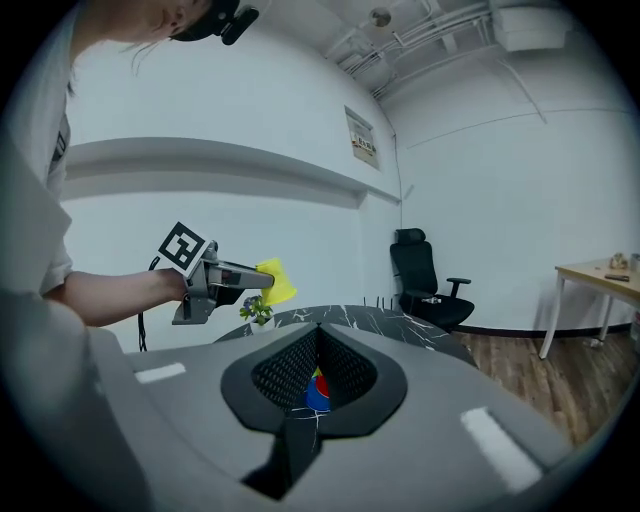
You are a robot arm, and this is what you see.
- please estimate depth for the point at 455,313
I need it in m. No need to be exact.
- Estimated at 0.86 m.
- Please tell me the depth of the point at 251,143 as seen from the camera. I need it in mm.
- 525 mm.
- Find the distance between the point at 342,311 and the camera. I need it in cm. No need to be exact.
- Depth: 67 cm.
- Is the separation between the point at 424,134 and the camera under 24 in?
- no
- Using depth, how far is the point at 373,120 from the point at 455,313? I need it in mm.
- I get 1951 mm.
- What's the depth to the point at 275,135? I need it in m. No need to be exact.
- The camera is 0.59 m from the point at 275,135.
